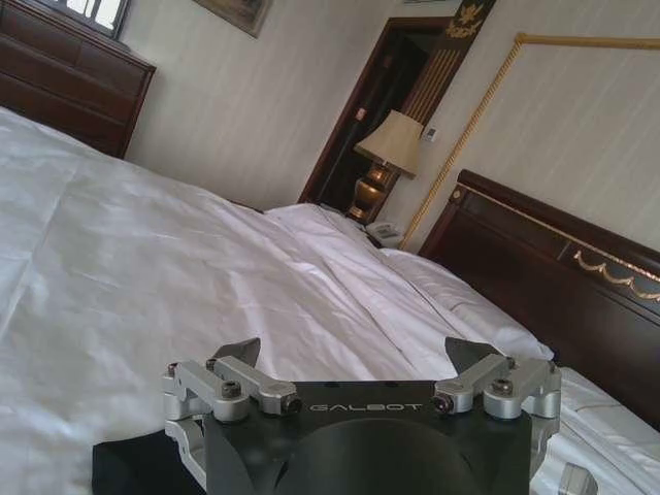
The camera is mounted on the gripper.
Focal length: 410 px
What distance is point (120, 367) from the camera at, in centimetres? 54.9
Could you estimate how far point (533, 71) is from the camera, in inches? 85.3
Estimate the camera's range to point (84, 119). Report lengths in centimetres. 249.8
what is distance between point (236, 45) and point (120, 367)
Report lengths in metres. 3.126
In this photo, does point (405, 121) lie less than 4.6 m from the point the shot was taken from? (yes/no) Yes
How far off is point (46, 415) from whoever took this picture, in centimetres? 43.6
